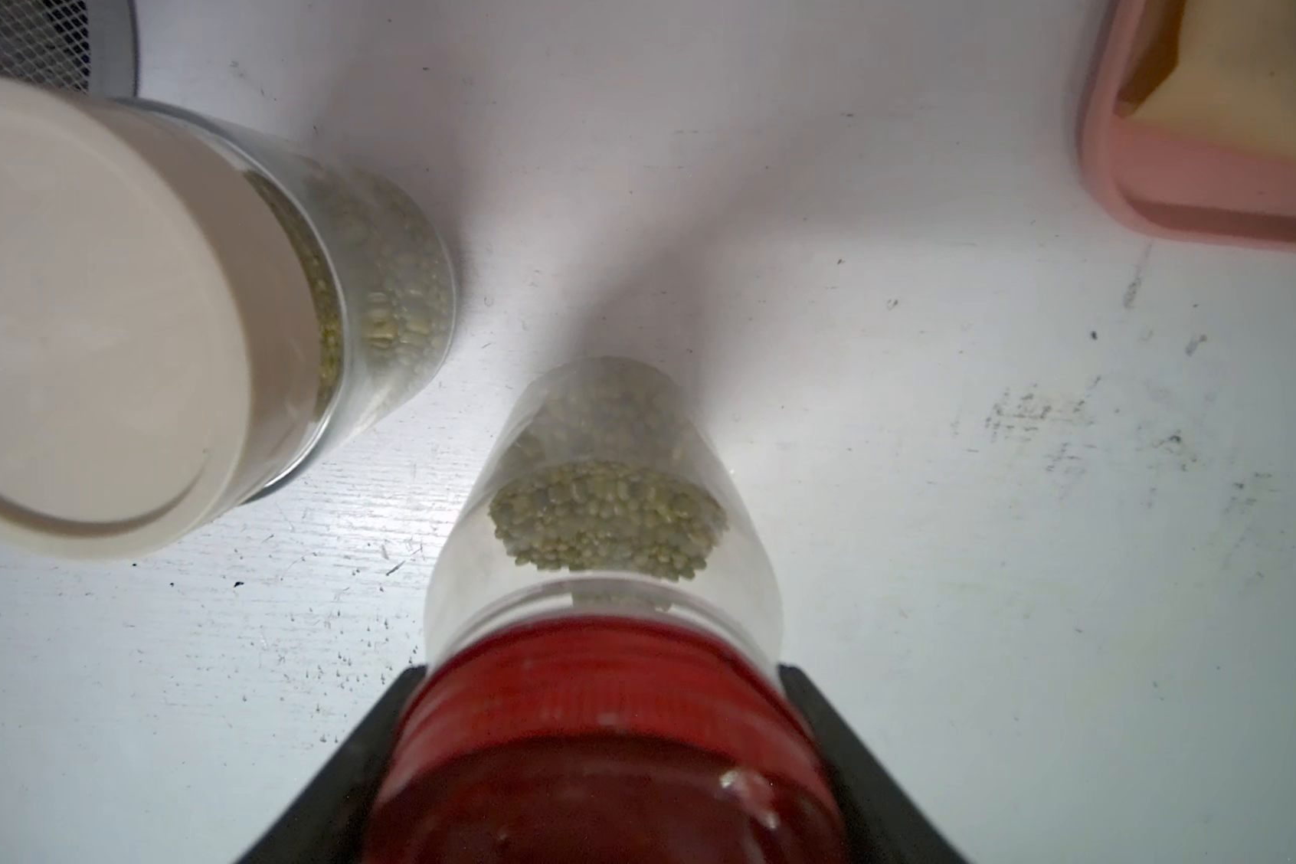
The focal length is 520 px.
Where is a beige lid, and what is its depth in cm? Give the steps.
Pixel: (91, 329)
Edge pixels: (88, 99), (88, 554)
Apparent size = 554 - 99 = 455 px
Physical size ~ 7.6 cm
Distance from the camera = focal length * physical size / apparent size = 520 * 7.6 / 455 = 8.7 cm
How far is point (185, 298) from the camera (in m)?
0.087
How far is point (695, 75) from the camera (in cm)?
17.6
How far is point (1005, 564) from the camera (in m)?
0.214
